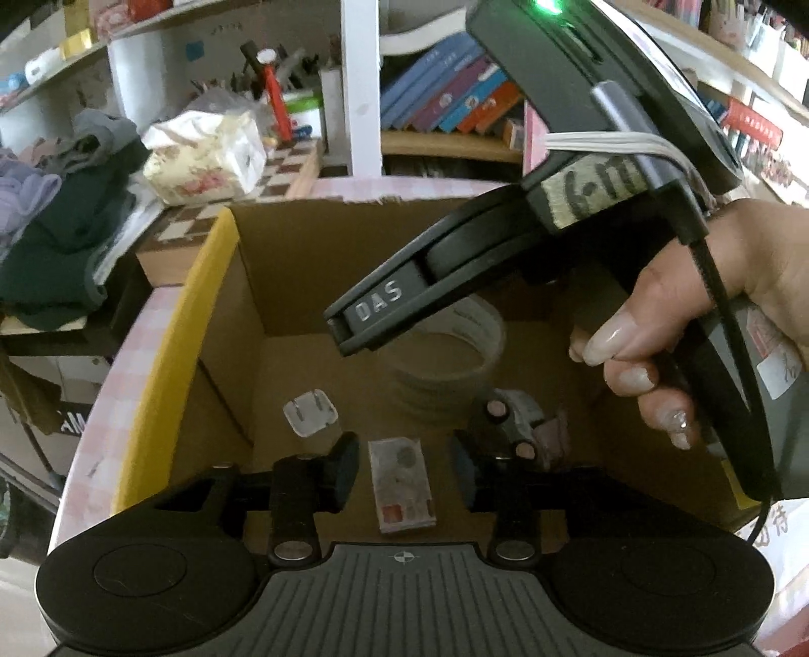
Measured across, the small white packet seen at (403, 496) comes to 0.03 m.
